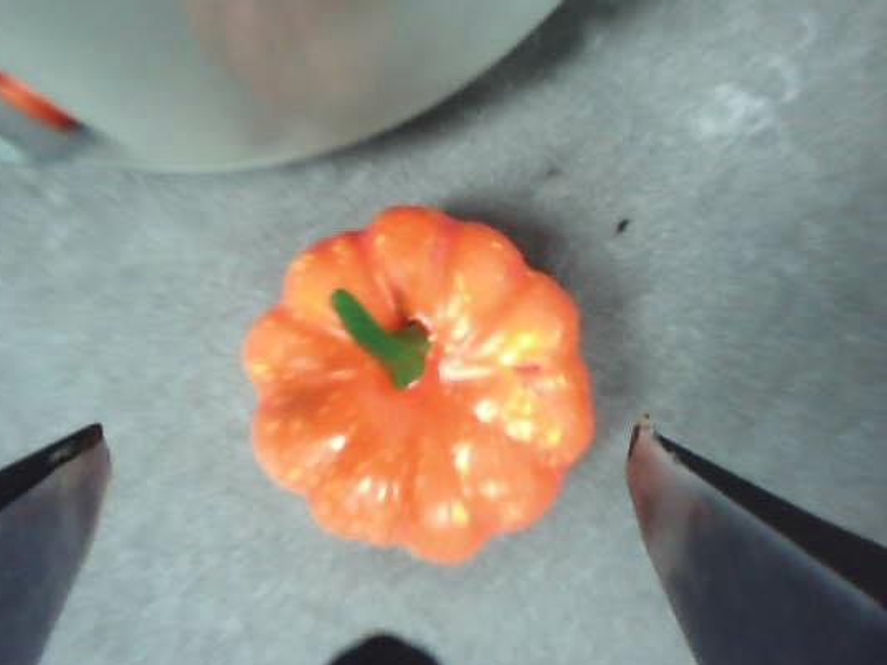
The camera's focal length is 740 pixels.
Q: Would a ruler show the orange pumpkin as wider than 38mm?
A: Yes.
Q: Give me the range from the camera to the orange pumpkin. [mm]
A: 160mm, roughly.
